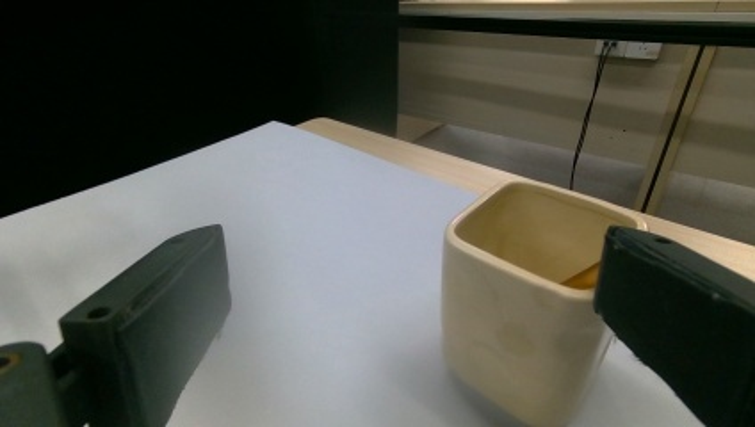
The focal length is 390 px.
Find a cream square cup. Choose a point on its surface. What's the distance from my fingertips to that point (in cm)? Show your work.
Where the fingertips would meet: pixel (407, 241), depth ≈ 11.2 cm
Cream square cup: pixel (526, 331), depth ≈ 17.7 cm
Ahead = object depth − fingertip depth = 17.7 − 11.2 = 6.5 cm
Right of the fingertips ≈ 6.0 cm
Down from the fingertips ≈ 4.6 cm
Total distance = √(ahead² + right² + down²) = √(6.5² + 6.0² + 4.6²) = 10.0 cm
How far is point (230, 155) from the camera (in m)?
0.58
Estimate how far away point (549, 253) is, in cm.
24.0
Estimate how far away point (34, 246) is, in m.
0.41
